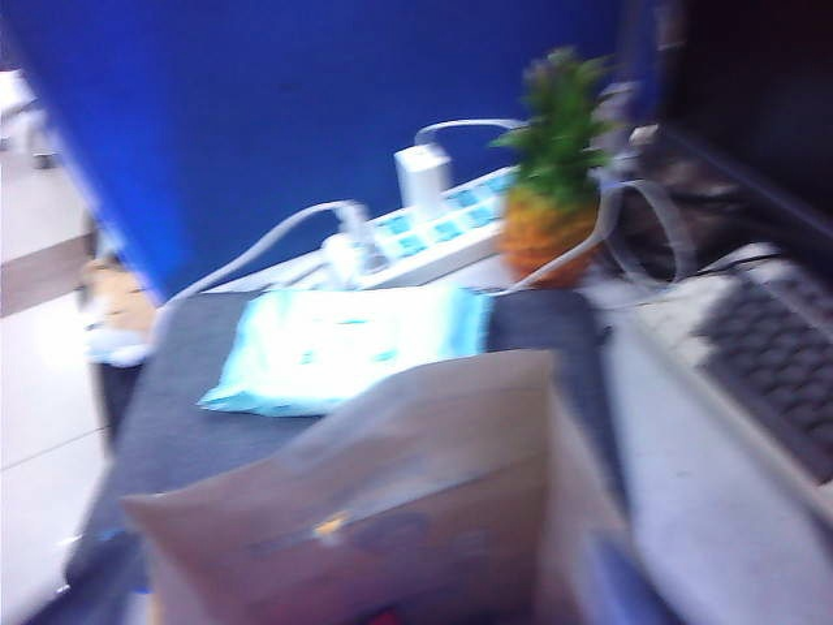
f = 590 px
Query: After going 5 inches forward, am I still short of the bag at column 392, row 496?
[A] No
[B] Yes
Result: [A] No
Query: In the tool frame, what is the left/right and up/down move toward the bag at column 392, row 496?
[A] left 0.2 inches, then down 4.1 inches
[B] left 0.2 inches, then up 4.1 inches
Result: [A] left 0.2 inches, then down 4.1 inches
